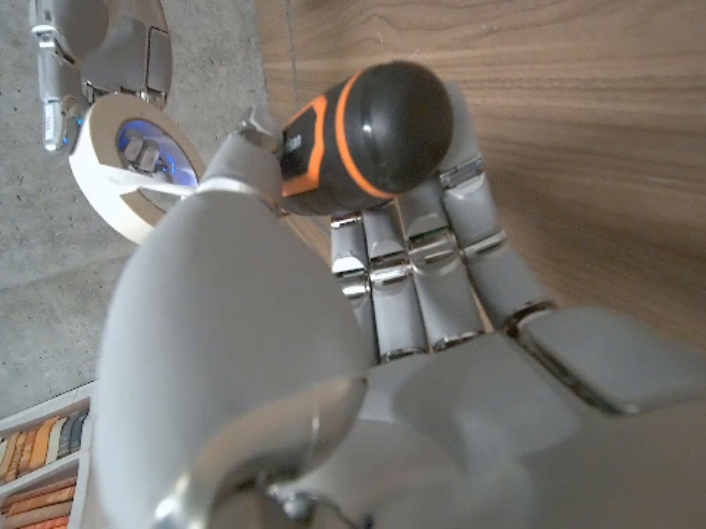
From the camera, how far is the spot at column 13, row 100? 589 mm
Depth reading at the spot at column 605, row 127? 197 mm
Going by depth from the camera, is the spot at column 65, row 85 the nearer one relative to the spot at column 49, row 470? yes
